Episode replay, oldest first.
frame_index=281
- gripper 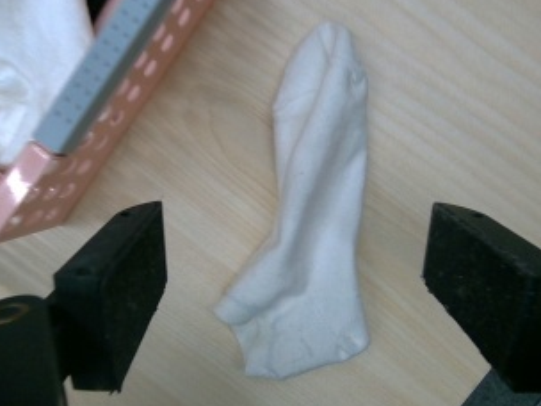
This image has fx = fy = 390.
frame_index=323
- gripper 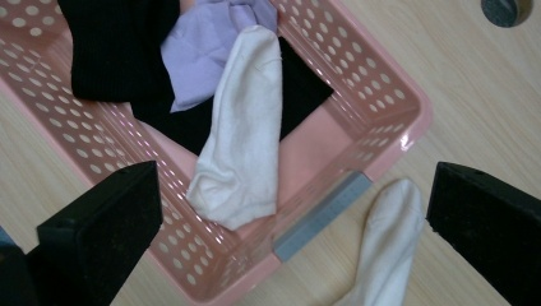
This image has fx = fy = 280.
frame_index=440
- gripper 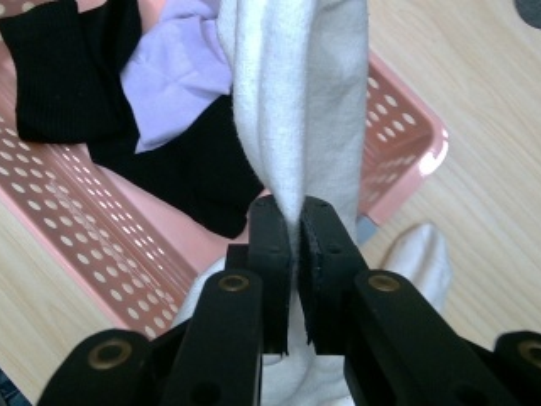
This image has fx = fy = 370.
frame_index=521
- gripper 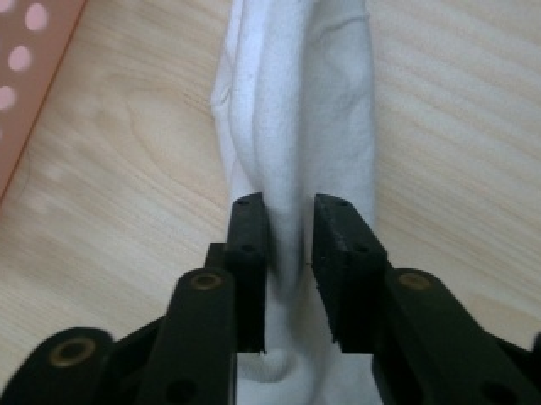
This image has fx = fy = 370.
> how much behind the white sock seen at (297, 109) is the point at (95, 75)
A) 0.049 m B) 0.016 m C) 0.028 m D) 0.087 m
A
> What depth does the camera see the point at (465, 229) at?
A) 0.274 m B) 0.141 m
B
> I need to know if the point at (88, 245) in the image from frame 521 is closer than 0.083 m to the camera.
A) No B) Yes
A
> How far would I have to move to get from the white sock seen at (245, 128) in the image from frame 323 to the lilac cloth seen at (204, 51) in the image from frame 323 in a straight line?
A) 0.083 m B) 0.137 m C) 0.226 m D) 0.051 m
A
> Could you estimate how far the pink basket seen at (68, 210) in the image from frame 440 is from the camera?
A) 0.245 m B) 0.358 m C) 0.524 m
A
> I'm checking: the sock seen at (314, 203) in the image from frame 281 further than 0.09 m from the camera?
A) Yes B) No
A
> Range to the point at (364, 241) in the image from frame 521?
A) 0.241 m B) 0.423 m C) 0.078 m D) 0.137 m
C
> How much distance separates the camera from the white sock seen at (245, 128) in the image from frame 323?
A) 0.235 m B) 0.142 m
A
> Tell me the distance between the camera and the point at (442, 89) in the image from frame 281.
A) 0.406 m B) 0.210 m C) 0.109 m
B
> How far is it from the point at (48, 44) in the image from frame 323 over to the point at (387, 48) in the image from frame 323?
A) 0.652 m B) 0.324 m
B
